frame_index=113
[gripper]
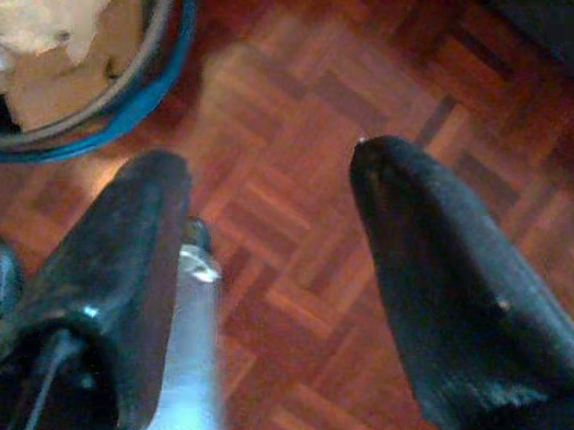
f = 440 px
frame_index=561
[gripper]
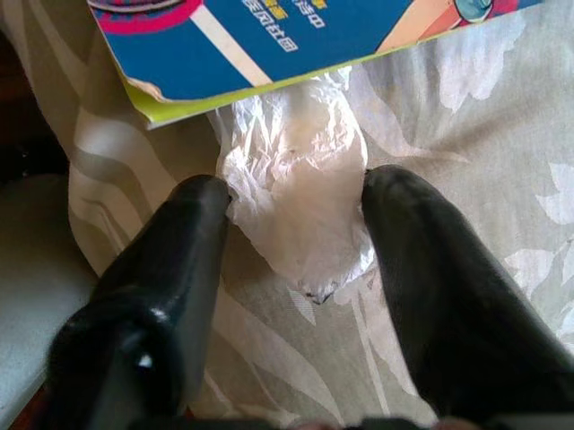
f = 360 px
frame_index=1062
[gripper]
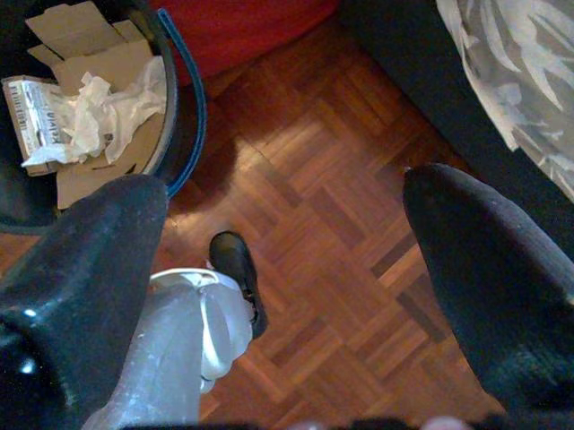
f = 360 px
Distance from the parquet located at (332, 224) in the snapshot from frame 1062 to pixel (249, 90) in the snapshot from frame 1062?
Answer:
29.0 cm
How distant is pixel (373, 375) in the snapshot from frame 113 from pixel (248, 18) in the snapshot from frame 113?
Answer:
58.3 cm
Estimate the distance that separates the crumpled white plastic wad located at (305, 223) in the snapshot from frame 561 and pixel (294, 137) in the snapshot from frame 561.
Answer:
2.5 cm
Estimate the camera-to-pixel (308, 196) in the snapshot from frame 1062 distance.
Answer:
67.4 cm
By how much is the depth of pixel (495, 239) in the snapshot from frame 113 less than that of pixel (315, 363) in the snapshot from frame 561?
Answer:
6.3 cm
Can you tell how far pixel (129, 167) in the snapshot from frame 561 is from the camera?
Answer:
11.3 cm
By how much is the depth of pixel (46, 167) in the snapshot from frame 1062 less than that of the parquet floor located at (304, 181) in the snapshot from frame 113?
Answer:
16.7 cm
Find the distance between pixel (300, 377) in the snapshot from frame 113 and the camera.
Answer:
70.2 cm
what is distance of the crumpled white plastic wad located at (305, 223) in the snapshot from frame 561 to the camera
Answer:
10.4 cm
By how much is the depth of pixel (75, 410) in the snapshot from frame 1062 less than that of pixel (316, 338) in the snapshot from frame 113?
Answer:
63.3 cm
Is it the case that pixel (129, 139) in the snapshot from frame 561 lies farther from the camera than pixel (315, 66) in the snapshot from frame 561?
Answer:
Yes
